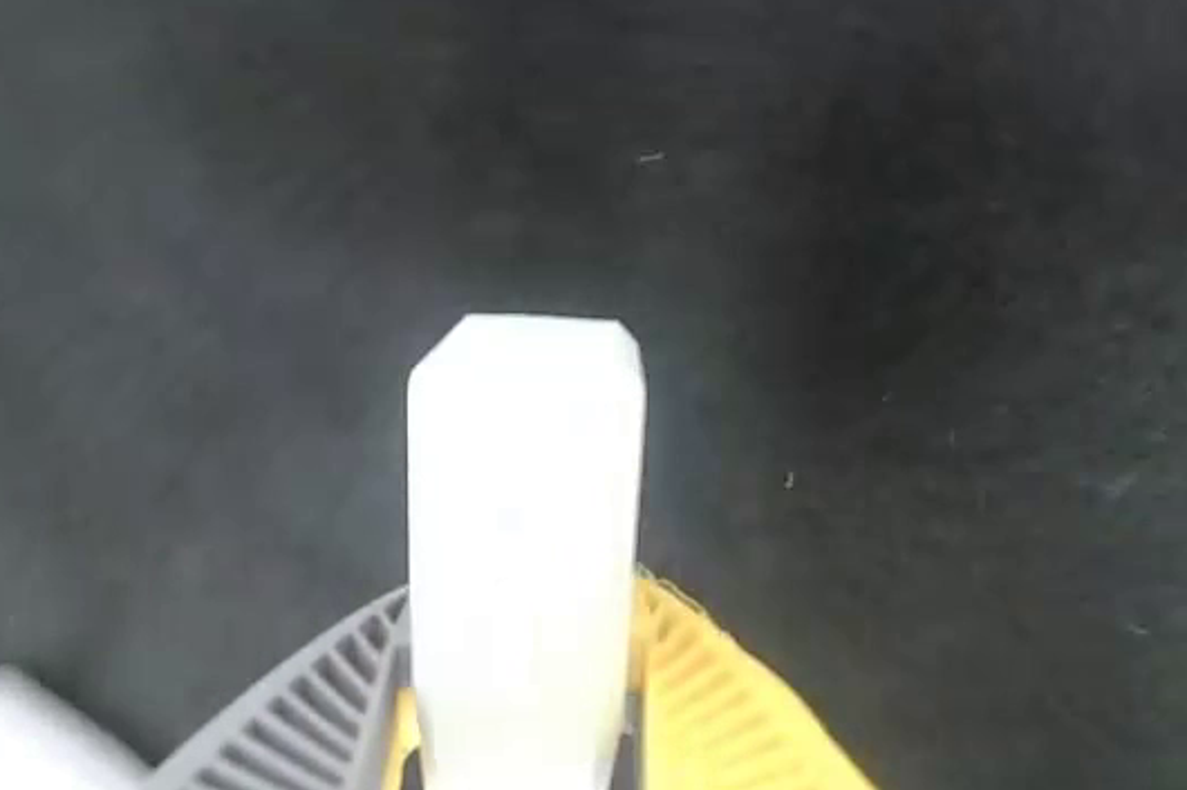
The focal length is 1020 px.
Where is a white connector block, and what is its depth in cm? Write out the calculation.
Position in the image: (525, 403)
Opposite edges: (410, 581), (632, 581)
Span in the image = 632 − 410 = 222 px
Real span ≈ 2.3 cm
Distance from the camera = focal length × real span / span in the image = 1020 × 2.3 / 222 = 10.6 cm
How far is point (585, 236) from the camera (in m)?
0.183
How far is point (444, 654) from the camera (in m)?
0.106
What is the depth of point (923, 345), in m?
0.176
